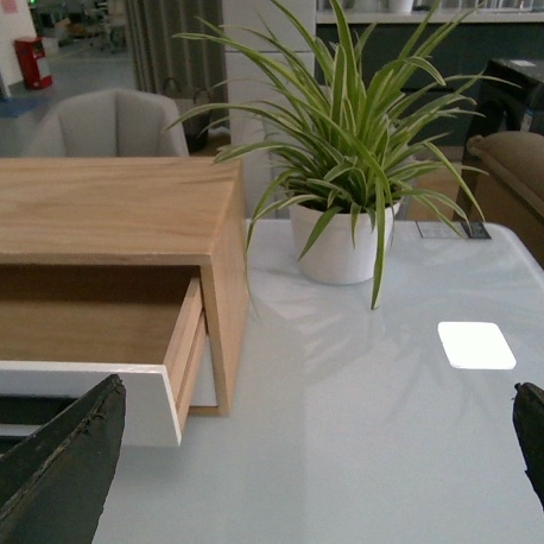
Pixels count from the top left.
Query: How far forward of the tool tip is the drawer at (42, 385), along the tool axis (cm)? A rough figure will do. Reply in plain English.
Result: The drawer at (42, 385) lies ahead of the gripper tips, along the gripper axis, by 17 cm.
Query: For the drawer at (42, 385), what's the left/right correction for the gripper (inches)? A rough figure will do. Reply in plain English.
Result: To line the gripper up with the drawer at (42, 385), it needs to move 7 in left.
